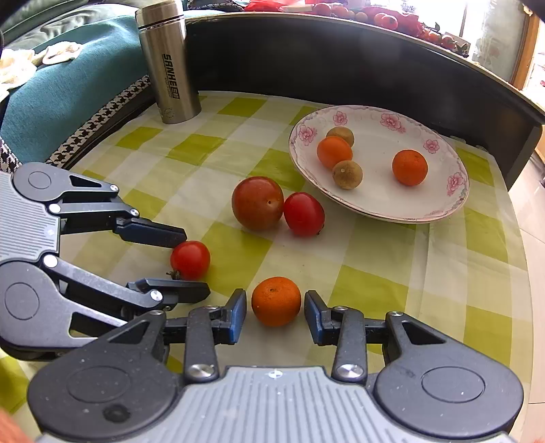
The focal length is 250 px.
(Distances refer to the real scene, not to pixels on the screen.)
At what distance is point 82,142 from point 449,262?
0.48 metres

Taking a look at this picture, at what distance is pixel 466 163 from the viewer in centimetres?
24.9

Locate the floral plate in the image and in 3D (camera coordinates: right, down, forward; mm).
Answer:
[453, 201], at (158, -31, 182)

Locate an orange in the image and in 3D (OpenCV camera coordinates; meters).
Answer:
(276, 301), at (0.001, 0.035, 0.134)

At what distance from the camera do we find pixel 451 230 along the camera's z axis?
0.20 m

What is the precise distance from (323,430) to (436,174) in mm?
271

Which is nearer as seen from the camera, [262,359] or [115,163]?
[262,359]

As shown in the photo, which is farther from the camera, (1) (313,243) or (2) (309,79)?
(2) (309,79)

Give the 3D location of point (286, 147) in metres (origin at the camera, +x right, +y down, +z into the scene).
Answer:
(0.013, -0.101, 0.278)

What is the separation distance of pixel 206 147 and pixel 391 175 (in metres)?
0.21

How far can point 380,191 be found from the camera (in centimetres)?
22.3

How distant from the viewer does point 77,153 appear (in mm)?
286

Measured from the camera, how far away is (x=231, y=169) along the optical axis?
0.850ft

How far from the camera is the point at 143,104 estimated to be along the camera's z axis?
1.291ft

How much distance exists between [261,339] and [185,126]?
0.30 m

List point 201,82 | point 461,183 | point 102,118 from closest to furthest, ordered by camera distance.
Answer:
1. point 461,183
2. point 102,118
3. point 201,82

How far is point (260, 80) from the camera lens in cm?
34.6

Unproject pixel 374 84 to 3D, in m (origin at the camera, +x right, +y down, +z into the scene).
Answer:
(0.137, -0.209, 0.284)

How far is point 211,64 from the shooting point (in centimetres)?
34.7
